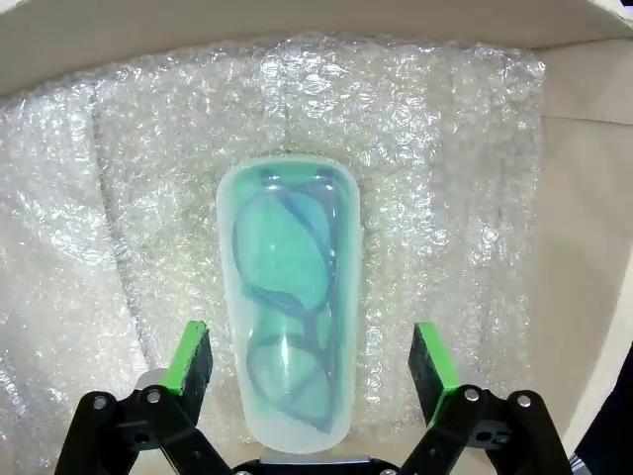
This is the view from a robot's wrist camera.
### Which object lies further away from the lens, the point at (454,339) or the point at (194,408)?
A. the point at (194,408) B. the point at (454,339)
B

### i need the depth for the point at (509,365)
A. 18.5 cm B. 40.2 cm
A

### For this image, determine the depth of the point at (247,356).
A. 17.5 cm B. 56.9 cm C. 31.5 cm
A

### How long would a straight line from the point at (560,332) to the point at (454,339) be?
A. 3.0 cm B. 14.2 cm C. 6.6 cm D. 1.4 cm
C

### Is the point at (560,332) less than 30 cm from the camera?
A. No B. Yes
B

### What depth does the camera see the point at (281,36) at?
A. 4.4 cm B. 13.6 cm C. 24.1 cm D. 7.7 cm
B

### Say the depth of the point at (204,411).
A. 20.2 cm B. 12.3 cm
A

